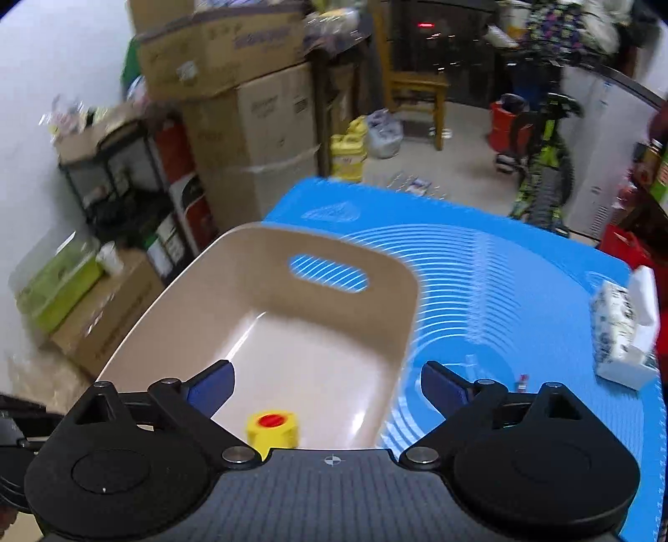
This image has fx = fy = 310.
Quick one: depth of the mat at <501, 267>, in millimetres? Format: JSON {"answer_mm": 417}
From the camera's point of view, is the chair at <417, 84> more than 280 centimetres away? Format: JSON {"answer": false}
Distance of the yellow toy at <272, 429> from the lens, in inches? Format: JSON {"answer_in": 9.5}
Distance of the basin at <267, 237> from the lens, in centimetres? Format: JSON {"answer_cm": 30.9}
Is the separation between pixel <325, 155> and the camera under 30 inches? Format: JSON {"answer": false}
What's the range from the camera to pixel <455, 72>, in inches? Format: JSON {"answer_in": 90.0}
